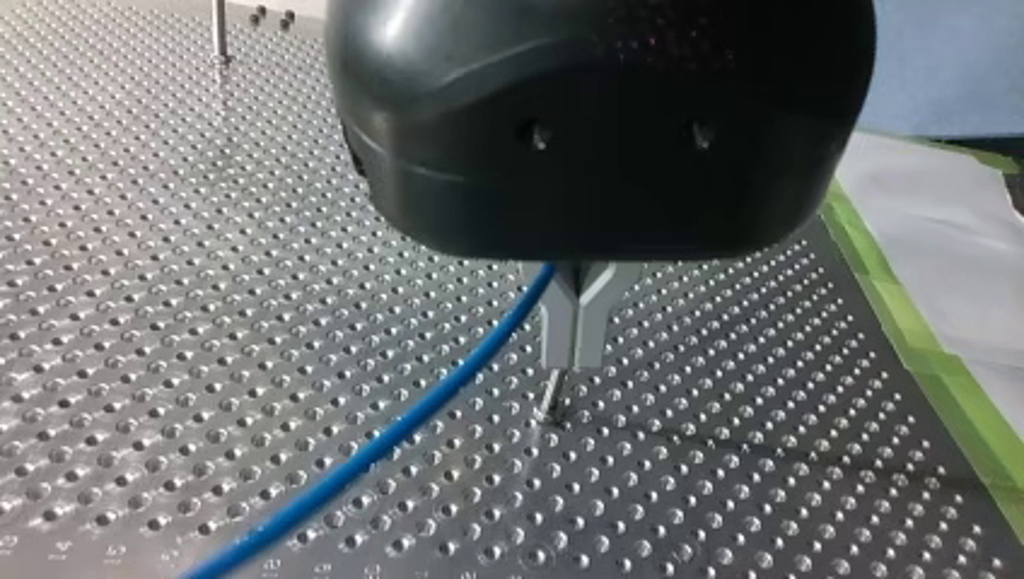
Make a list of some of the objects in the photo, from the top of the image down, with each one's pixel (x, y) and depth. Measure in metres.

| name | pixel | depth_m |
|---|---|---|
| metal post | [220, 39] | 0.666 |
| white paper sheet | [945, 223] | 0.715 |
| metal post | [547, 408] | 0.388 |
| green tape | [991, 445] | 0.449 |

